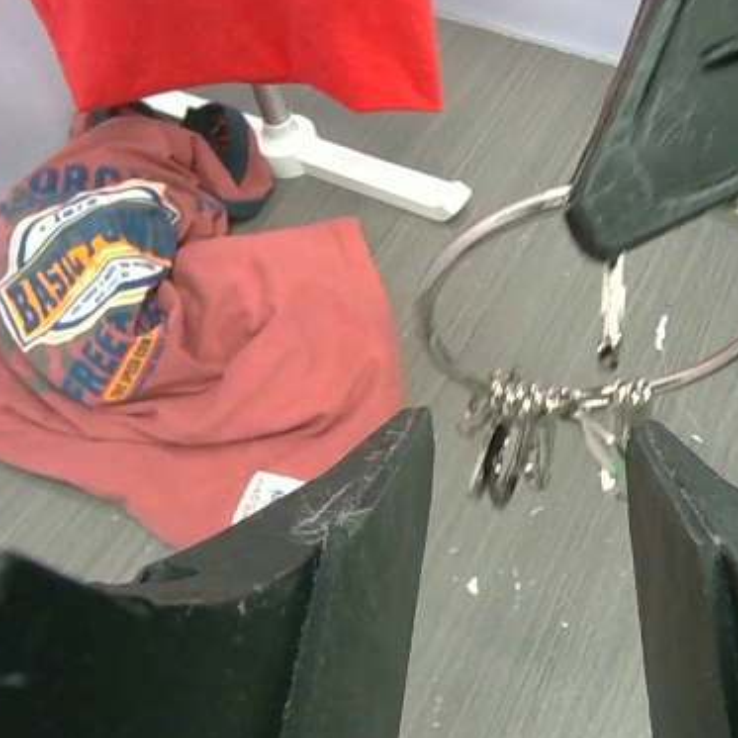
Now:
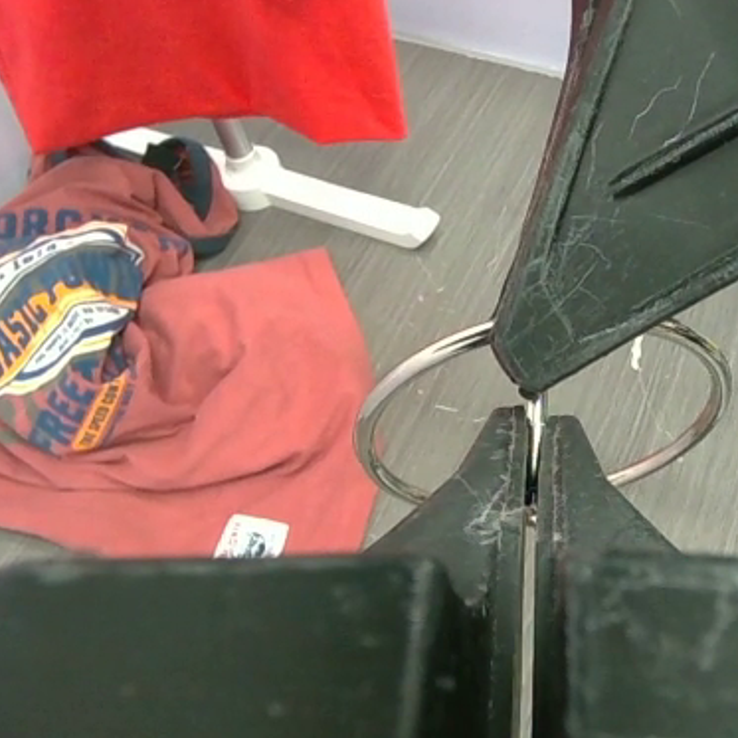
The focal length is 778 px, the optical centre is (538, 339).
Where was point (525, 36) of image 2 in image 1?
[563, 17]
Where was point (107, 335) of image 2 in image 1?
[142, 290]
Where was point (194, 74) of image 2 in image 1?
[238, 38]
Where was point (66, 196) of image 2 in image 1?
[106, 154]
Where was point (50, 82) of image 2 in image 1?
[97, 39]
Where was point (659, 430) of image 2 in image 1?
[680, 410]
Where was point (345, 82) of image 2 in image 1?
[385, 51]
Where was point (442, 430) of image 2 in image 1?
[464, 400]
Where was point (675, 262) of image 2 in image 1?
moved
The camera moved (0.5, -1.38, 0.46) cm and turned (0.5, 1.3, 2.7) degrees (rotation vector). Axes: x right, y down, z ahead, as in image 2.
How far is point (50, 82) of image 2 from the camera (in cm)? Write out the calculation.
In image 1: (97, 39)
Lens distortion: too large to triangulate
Depth by eye: about 54.1 cm
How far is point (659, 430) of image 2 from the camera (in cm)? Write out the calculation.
In image 1: (680, 410)
Lens distortion: small
With the camera's turn undone = (680, 410) rotated by (-0.5, -1.3, -2.7) degrees = (665, 410)
Disparity in y = 410 - 430 = -20 px
Pixels from centre = 410 - 339 = 71 px
Depth = (focal length * move down - pixels from centre * move ahead) / disparity = (778 * (-1.38) - 71 * 0.46) / (-20) = (-1073.64 - 32.66) / (-20) = -1106.3 / (-20) = 55.3 cm
